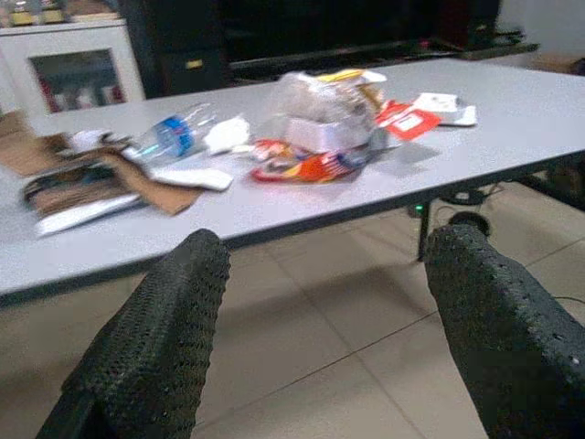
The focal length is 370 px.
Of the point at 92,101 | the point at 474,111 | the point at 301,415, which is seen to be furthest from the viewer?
the point at 92,101

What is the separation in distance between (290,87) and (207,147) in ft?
0.51

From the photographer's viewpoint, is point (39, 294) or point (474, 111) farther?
point (474, 111)

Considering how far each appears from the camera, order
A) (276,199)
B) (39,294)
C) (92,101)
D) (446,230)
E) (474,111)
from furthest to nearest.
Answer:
(92,101)
(474,111)
(276,199)
(39,294)
(446,230)

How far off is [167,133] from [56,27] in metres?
0.91

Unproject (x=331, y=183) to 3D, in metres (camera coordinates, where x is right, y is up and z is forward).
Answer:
(0.040, 0.040, 0.420)

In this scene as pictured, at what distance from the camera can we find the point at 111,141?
49.2 cm

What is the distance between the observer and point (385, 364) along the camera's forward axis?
1.00 metres

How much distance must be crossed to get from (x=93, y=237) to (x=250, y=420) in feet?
2.37

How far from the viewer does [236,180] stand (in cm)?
44.2

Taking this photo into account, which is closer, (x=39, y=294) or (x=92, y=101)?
(x=39, y=294)

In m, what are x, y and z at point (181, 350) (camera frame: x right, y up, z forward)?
(-0.021, -0.024, 0.068)

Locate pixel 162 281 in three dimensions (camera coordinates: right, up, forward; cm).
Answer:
(-2.6, -1.2, 7.2)

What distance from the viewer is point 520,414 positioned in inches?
2.47

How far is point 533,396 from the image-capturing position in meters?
0.06

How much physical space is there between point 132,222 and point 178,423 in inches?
13.48

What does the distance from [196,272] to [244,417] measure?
3.147 feet

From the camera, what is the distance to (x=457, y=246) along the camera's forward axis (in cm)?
8.6

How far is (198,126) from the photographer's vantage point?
0.53 m

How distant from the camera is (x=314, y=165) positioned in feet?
1.34

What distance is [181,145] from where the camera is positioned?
499mm

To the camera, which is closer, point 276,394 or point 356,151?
point 356,151

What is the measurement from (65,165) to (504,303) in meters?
0.41
